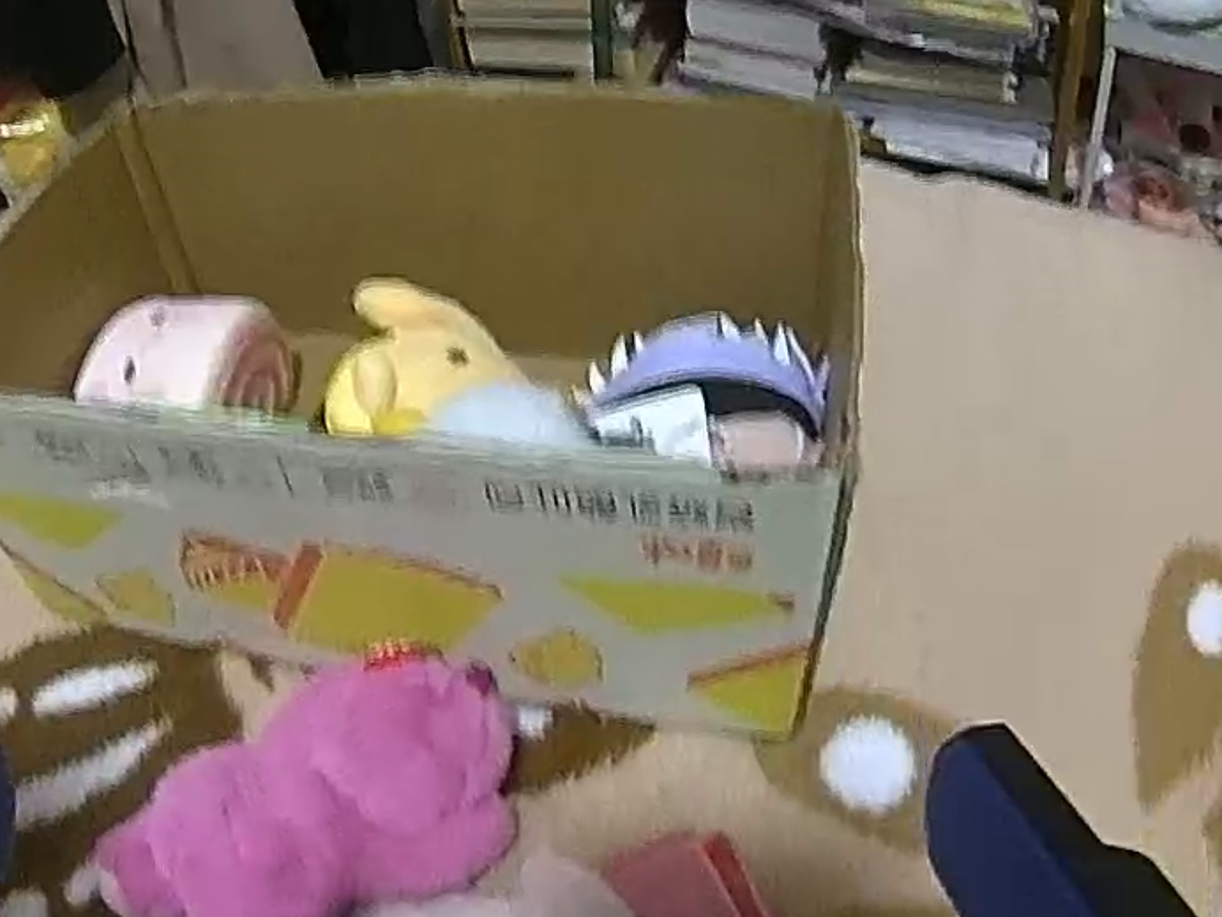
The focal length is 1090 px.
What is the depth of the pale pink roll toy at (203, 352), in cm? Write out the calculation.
True span ≈ 6.8 cm
Opposite edges: (86, 350), (287, 355)
Span in the image = √((287 − 86)² + (355 − 350)²) = 201 px
Depth = focal length × true span / span in the image = 1090 × 6.8 / 201 = 36.9 cm
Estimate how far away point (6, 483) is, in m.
0.28
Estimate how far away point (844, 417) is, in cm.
21.5
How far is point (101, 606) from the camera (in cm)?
32.5
